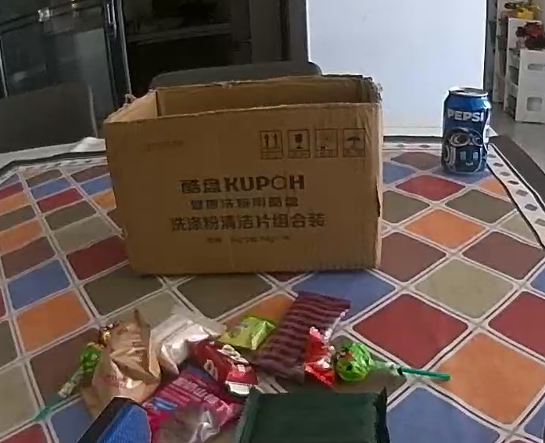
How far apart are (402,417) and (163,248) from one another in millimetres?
254

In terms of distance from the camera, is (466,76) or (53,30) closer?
(466,76)

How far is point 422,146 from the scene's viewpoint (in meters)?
0.729

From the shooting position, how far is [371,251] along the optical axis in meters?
0.406

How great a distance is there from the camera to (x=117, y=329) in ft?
1.004

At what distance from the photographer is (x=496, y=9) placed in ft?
11.510

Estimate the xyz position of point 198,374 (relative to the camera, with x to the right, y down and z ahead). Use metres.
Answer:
(-0.052, 0.102, 0.312)

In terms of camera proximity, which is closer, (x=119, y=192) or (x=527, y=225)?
(x=119, y=192)

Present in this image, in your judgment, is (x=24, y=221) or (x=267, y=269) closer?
(x=267, y=269)

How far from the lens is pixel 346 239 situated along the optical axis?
40.2 centimetres

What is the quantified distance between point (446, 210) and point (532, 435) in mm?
313

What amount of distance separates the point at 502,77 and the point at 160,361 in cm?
405.8

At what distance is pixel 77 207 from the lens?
636mm

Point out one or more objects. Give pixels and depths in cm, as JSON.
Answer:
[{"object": "Pepsi can", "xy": [466, 130], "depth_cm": 57.3}, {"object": "brown bag", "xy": [126, 365], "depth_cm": 27.5}, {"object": "dark green packet", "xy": [313, 421], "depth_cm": 26.5}, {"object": "open cardboard box", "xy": [247, 181], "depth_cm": 38.7}, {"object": "red striped packet", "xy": [302, 337], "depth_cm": 33.8}]

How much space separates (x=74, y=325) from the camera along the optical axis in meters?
0.392

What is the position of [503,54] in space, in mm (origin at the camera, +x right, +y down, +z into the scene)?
(1900, -1459, 3577)

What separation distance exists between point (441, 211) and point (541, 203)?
0.427 ft

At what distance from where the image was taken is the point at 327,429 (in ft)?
0.846
